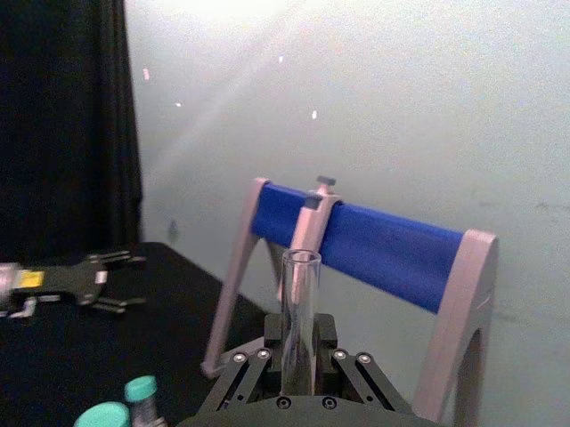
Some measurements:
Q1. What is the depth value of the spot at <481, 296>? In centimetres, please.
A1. 27.0

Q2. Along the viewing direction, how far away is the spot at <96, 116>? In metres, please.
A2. 0.948

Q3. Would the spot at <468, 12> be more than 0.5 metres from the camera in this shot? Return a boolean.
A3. false

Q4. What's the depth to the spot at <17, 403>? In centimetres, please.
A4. 41.3

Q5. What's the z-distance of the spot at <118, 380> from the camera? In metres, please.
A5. 0.460

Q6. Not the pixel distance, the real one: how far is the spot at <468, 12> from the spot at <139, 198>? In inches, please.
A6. 37.0

